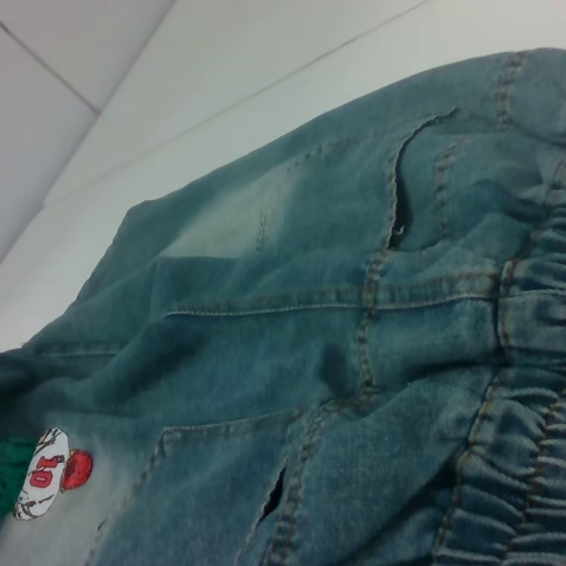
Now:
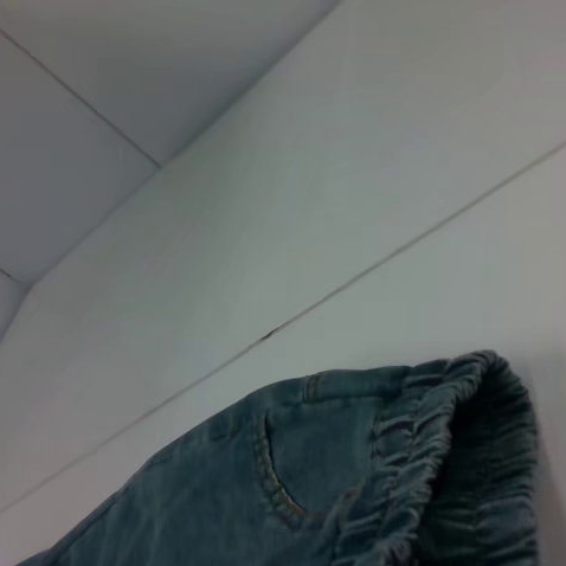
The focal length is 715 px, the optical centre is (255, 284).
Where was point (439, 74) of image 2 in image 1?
out of view
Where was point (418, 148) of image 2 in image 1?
out of view
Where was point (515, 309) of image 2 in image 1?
out of view
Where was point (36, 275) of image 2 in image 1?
out of view
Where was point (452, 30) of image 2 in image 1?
out of view
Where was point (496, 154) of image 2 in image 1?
out of view
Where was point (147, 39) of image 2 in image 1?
out of view
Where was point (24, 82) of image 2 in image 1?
out of view
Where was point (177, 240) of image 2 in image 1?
out of view
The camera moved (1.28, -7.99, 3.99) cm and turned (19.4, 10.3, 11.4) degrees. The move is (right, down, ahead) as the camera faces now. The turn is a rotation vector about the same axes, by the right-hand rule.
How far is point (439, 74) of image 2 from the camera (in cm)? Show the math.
In image 1: out of view, so can't triangulate
Depth ≈ 55.9 cm
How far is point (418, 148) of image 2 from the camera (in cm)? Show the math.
In image 1: out of view, so can't triangulate
Depth ≈ 50.8 cm
